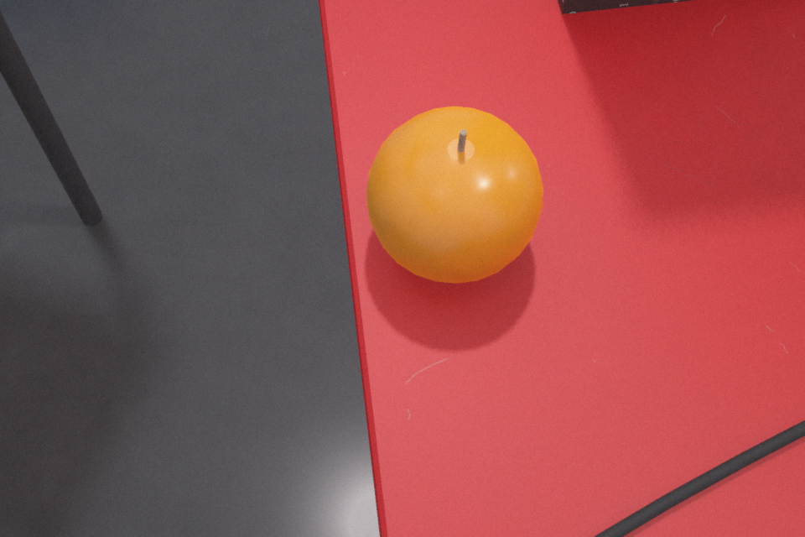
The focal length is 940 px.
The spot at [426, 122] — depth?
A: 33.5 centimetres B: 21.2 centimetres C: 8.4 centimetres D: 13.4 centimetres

A

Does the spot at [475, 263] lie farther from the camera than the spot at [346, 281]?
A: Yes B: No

B

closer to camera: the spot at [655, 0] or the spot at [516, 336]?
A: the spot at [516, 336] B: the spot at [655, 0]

A

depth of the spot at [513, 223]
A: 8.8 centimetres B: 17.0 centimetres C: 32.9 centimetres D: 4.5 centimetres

C

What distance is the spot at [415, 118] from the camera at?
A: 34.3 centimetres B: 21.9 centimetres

A

